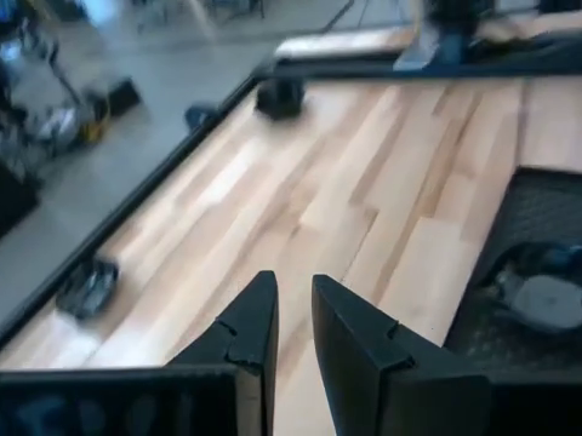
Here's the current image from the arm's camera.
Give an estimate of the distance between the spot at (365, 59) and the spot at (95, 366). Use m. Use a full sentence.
From the spot at (365, 59) to the spot at (95, 366) it is 0.635 m.
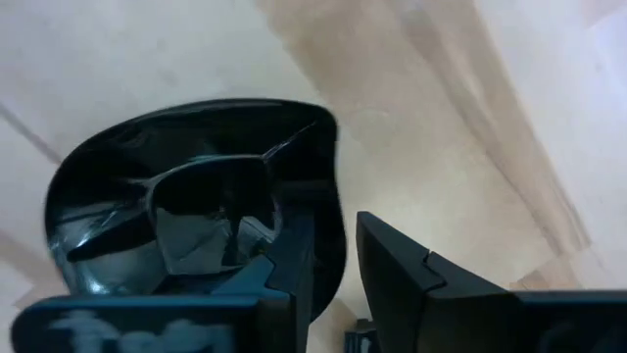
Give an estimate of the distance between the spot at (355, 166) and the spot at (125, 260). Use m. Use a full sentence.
From the spot at (355, 166) to the spot at (125, 260) it is 0.085 m.
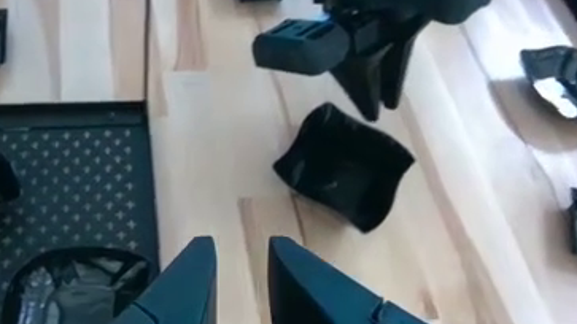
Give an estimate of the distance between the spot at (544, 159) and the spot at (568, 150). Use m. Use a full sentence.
From the spot at (544, 159) to the spot at (568, 150) it is 0.030 m.
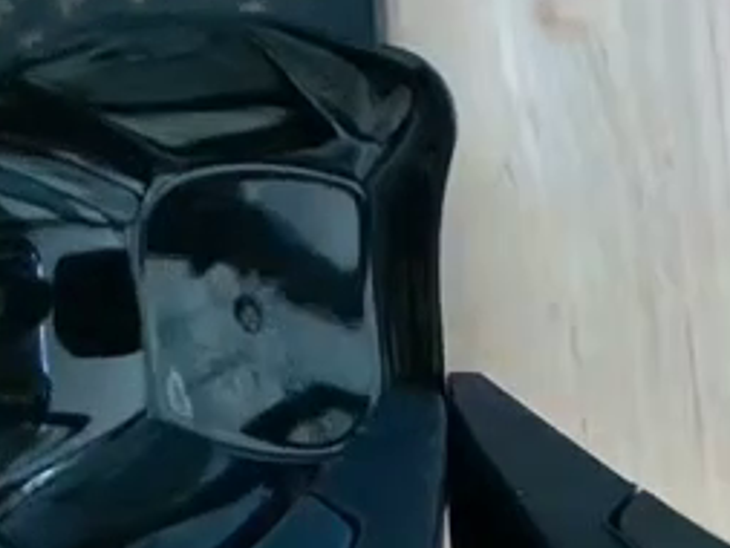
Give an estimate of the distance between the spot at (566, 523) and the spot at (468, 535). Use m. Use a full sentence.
From the spot at (566, 523) to the spot at (468, 535) it is 0.022 m.
